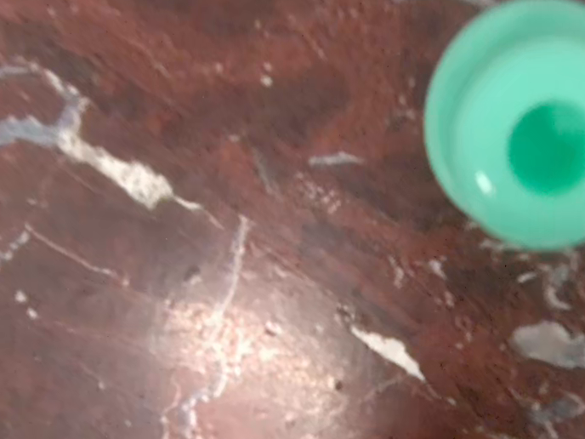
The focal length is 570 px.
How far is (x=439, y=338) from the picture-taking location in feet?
0.305

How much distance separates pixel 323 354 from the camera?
0.100 m

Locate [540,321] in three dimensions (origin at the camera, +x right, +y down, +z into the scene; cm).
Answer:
(4.1, 1.5, 8.7)

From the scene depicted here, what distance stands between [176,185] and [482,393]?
0.061 metres

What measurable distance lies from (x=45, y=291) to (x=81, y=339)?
0.010m

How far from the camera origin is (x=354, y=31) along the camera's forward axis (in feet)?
0.288

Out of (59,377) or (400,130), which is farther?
(59,377)

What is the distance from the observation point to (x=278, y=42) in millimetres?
91

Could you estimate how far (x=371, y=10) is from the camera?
0.086 meters

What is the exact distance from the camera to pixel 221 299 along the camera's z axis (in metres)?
0.103

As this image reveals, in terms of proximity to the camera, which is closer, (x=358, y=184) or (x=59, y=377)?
(x=358, y=184)

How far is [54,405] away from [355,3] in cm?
9.1

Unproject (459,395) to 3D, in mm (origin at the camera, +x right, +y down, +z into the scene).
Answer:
(29, 29, 94)

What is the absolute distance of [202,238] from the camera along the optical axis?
4.02 inches

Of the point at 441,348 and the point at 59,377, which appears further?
the point at 59,377

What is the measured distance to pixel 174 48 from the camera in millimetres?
96

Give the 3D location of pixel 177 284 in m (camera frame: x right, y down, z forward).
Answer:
(-0.020, 0.011, 0.105)

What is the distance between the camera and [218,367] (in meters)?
0.107

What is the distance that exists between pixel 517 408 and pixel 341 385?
0.103 feet

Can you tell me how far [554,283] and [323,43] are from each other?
0.162ft
